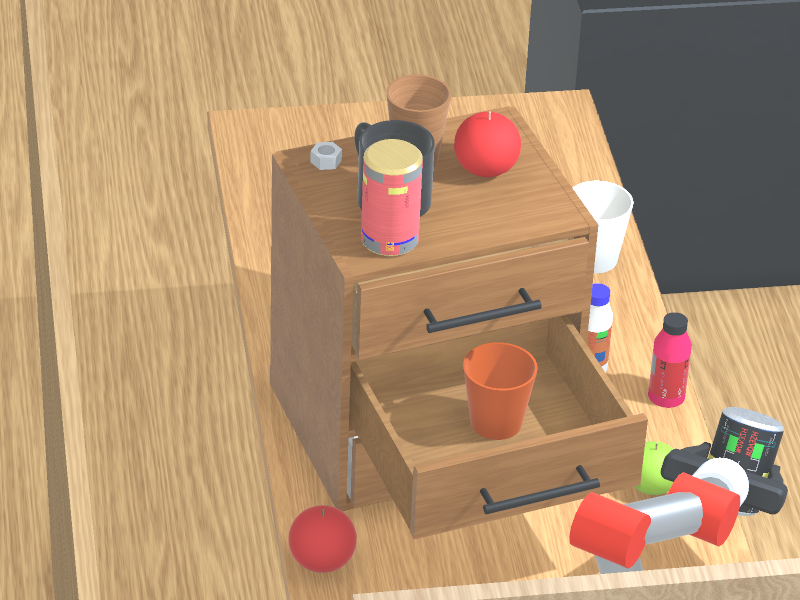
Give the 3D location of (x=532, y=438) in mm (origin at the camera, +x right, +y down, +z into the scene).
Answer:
(155, 162, 3393)

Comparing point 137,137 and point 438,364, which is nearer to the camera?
point 438,364

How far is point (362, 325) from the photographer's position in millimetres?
3285

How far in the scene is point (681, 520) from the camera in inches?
118.11

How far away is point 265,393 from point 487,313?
0.443 m

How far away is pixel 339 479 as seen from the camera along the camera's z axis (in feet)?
11.284

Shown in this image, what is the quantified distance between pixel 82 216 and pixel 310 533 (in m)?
2.117

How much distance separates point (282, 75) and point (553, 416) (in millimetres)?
2426

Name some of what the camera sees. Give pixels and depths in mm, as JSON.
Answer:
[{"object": "nut", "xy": [326, 155], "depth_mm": 3400}, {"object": "can", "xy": [391, 197], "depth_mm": 3224}]

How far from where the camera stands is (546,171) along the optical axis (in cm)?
341.9

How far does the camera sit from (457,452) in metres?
3.370

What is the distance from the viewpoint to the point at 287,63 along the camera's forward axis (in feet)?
18.952

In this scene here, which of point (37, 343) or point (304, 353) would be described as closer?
point (304, 353)

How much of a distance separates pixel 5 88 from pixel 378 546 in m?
2.471

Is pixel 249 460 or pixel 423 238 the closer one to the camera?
pixel 423 238

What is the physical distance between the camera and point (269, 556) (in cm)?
467.7

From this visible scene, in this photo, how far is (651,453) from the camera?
11.431ft

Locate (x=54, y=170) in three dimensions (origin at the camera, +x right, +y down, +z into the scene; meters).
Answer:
(-0.391, -0.147, 3.280)
